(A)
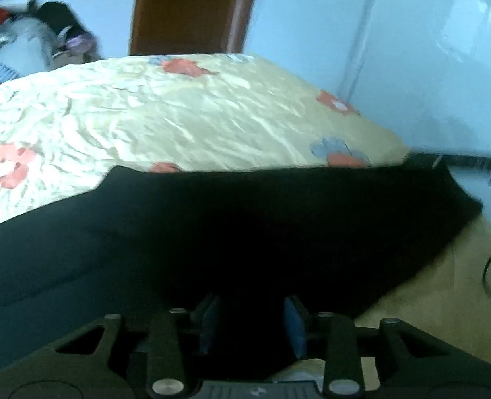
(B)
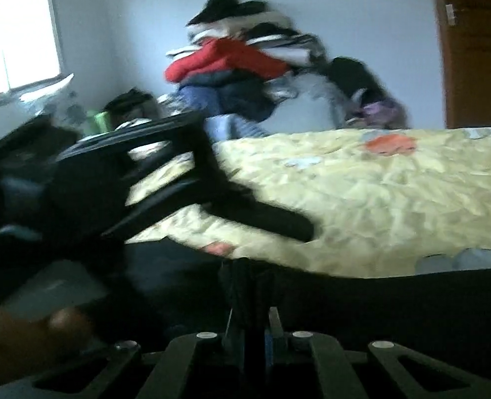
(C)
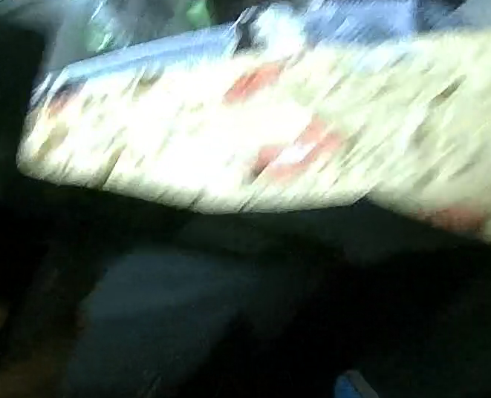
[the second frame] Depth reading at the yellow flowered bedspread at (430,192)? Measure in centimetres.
39.1cm

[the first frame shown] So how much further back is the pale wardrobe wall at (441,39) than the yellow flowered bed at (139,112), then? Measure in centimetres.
21.4cm

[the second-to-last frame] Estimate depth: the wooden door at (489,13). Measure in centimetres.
174.1cm

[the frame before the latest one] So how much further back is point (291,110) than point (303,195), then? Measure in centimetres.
155.0cm

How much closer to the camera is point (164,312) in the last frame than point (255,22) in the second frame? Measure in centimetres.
186.2cm

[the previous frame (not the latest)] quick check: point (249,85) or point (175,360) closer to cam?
point (175,360)

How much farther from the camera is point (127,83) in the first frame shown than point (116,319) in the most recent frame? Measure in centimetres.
19.4cm

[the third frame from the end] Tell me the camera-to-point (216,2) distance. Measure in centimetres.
217.4cm

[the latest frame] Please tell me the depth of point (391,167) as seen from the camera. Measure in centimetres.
40.0cm

